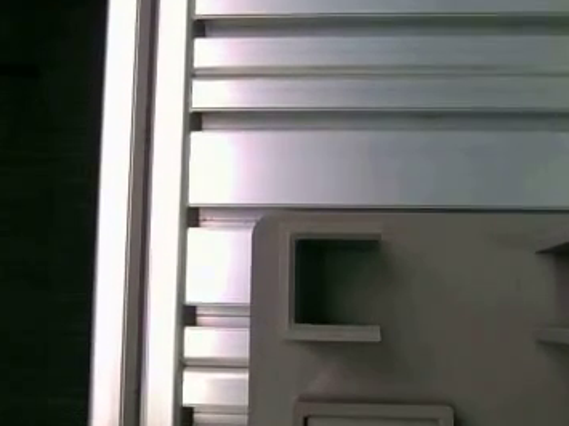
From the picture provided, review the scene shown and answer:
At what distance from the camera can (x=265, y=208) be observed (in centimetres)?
25.3

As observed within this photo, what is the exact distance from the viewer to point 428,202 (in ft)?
0.81

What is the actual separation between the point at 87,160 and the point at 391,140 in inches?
35.68

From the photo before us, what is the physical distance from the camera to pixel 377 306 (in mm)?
238

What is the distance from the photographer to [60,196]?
1069mm

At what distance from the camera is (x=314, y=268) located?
24.1 cm

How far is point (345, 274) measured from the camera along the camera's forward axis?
0.24 m

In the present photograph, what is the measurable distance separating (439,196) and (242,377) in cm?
10.4

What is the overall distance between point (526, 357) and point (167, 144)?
0.530 feet

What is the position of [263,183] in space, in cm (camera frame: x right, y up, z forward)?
(-0.8, 1.2, 25.3)

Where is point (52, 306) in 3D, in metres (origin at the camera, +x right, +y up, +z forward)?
(-0.383, -0.155, 1.042)

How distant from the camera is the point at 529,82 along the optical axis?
251 mm

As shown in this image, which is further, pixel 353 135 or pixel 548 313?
pixel 353 135

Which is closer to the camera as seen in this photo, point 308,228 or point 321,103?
point 308,228

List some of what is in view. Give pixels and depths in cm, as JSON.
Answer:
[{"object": "grey tray", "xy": [499, 383], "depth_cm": 23.0}, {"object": "desk", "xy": [499, 47], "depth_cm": 25.5}]

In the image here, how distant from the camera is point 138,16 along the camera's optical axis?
0.876ft

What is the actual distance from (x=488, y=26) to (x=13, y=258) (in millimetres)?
974

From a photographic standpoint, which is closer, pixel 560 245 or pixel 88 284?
pixel 560 245
